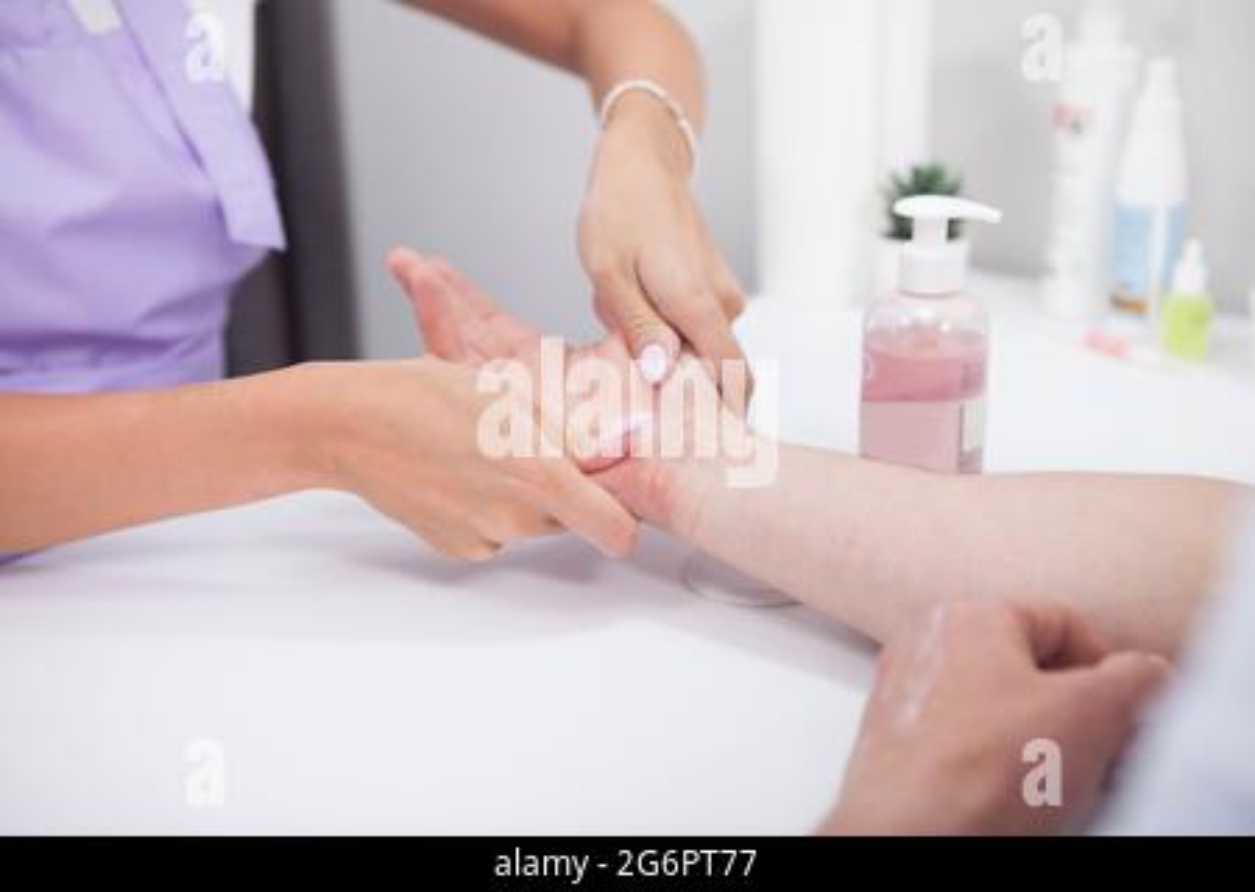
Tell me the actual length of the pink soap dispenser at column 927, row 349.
around 14.8 cm
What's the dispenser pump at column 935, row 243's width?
around 5.3 cm
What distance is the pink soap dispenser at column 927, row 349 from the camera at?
around 110.8 cm
